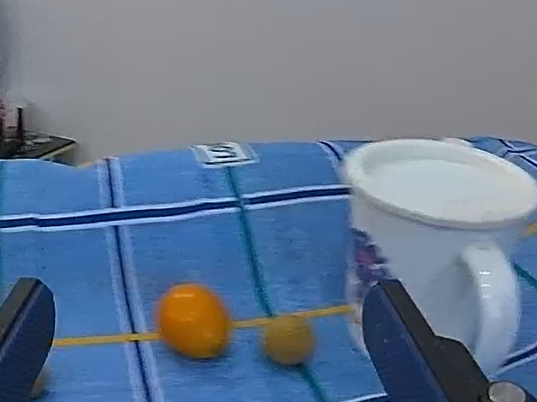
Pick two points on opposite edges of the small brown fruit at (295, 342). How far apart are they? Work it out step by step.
Physical span ≈ 2.7 cm
Edges: (261, 342), (316, 342)
Span in pixels = 316 − 261 = 55 px
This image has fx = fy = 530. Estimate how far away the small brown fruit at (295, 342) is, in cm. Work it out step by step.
Distance = focal length × physical span / span in pixels = 530 × 2.7 / 55 = 26.0 cm
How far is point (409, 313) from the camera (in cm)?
9.8
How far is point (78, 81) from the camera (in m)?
1.53
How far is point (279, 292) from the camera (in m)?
0.30
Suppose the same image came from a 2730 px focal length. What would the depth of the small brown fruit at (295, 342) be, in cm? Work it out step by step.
Distance = focal length × physical span / span in pixels = 2730 × 2.7 / 55 = 134.0 cm
